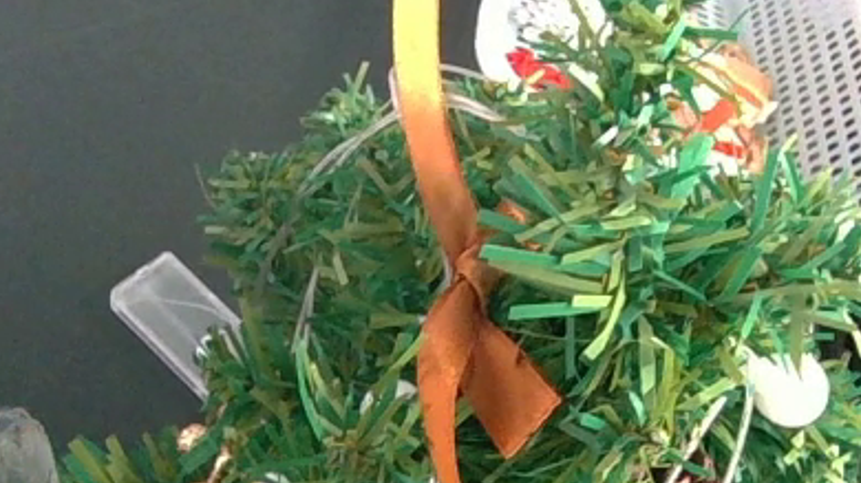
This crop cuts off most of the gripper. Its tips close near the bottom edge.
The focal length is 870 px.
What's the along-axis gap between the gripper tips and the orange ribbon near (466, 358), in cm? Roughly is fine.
about 6 centimeters
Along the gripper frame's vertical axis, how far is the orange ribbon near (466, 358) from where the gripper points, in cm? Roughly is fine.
down 3 centimeters
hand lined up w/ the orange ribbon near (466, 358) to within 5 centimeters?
yes
